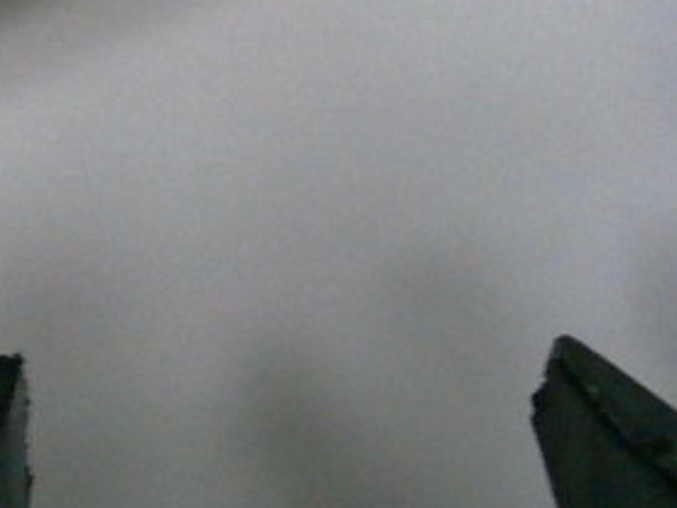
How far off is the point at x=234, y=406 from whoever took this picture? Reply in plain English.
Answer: Its depth is about 218 mm.
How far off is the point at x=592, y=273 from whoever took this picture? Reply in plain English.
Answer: Its depth is about 196 mm.
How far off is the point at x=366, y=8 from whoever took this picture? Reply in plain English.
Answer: Its depth is about 240 mm.
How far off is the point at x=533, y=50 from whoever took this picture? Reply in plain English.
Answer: Its depth is about 218 mm.
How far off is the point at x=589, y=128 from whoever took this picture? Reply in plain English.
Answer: Its depth is about 207 mm.
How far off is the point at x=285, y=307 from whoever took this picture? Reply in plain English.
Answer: Its depth is about 222 mm.
